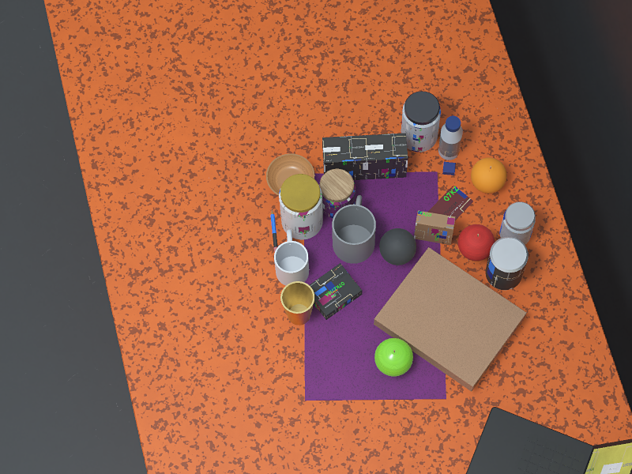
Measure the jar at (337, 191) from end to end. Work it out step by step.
True size: about 8.0 cm
Edges: (335, 169), (340, 209)
Apparent size = sqrt((340 - 335)^2 + (209 - 169)^2) = 40 px
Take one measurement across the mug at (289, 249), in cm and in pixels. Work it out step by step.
True size: about 10.2 cm
Edges: (287, 230), (294, 281)
Apparent size = sqrt((294 - 287)^2 + (281 - 230)^2) = 51 px
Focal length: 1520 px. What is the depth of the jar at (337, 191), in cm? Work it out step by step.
Depth = focal length * true size / apparent size = 1520 * 8.0 / 40 = 304.0 cm
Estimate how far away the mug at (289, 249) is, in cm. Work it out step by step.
Depth = focal length * true size / apparent size = 1520 * 10.2 / 51 = 304.0 cm
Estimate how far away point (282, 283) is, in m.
3.022
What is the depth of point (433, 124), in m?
3.020
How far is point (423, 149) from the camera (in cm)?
311.5
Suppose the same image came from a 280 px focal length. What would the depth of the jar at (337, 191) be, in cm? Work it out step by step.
Depth = focal length * true size / apparent size = 280 * 8.0 / 40 = 56.0 cm
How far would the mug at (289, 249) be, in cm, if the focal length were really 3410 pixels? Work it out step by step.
Depth = focal length * true size / apparent size = 3410 * 10.2 / 51 = 682.0 cm
